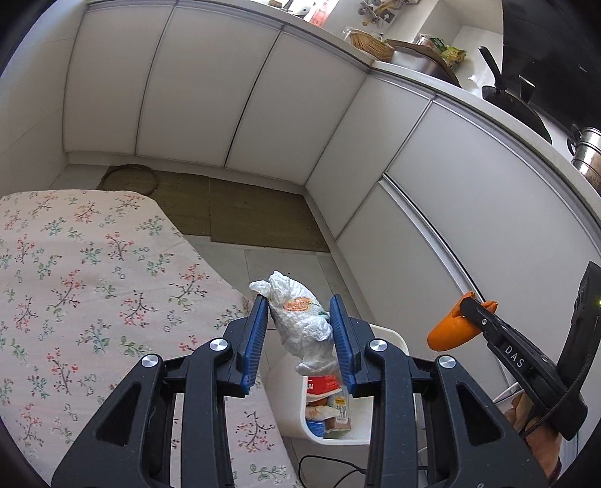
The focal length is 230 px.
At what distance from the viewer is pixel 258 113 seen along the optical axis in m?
0.768

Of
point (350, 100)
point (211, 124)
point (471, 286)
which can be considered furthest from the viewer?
point (350, 100)

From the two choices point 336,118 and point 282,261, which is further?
point 336,118

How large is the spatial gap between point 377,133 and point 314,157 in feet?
1.172

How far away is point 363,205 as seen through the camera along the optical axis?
750 millimetres

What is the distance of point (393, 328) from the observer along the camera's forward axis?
589 mm

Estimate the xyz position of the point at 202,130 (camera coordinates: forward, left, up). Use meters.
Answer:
(0.747, 0.373, 0.440)

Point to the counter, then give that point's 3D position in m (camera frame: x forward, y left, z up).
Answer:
[432, 81], at (0.467, -0.388, 0.483)

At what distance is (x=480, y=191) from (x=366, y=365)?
54.0 cm

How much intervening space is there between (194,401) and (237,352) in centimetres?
2.8

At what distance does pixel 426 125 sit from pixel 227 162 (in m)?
0.762

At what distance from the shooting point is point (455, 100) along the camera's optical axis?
42.9 centimetres

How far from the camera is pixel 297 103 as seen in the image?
780mm

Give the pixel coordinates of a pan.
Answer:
(515, 109)

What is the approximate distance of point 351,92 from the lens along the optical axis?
0.789 m

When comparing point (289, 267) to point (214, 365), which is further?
point (289, 267)

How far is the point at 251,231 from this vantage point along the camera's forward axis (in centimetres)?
83.5

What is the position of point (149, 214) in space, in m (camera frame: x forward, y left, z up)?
(0.350, 0.272, 0.056)

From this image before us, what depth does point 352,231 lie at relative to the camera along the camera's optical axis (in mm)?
787
